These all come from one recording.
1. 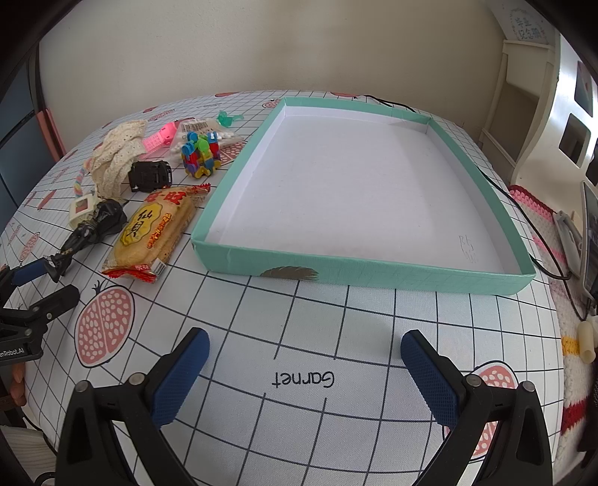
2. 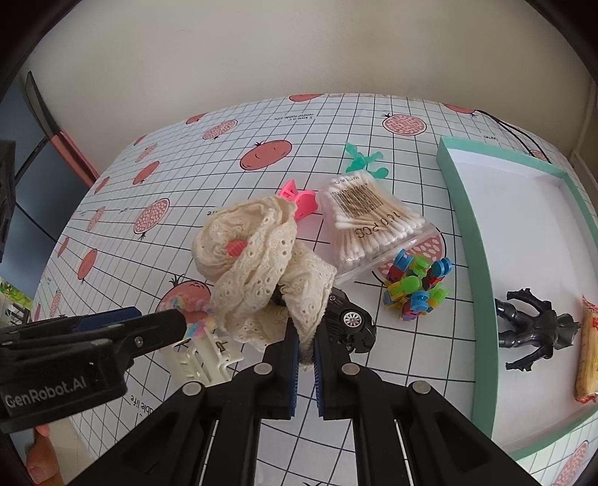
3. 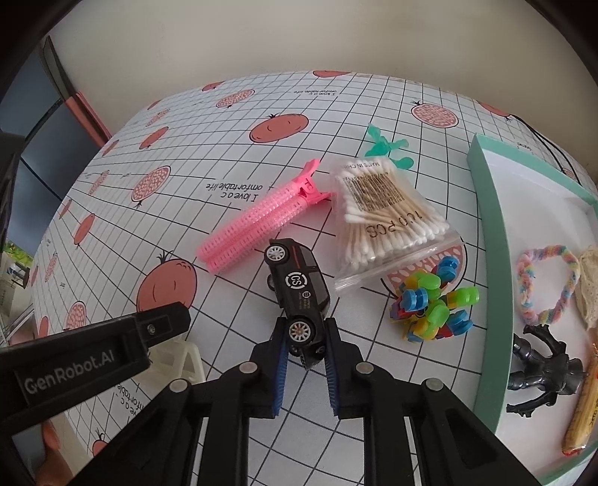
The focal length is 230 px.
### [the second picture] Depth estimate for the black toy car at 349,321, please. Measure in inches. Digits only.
4.7

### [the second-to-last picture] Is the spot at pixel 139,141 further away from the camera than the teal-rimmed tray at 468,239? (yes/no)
yes

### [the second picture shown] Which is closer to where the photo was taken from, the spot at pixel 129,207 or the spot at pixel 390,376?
spot at pixel 390,376

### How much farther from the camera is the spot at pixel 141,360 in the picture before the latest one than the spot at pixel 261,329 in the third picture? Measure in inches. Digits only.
1.1

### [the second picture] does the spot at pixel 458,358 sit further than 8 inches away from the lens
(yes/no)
no

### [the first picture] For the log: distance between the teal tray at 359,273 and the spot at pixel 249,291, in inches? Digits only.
2.5

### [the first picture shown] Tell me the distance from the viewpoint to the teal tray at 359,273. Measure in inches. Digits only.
4.6

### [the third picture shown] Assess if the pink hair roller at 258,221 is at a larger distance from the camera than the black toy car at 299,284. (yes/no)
yes

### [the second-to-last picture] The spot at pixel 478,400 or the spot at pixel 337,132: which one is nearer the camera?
spot at pixel 478,400

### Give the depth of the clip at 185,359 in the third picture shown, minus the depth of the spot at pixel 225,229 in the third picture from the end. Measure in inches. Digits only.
-1.3

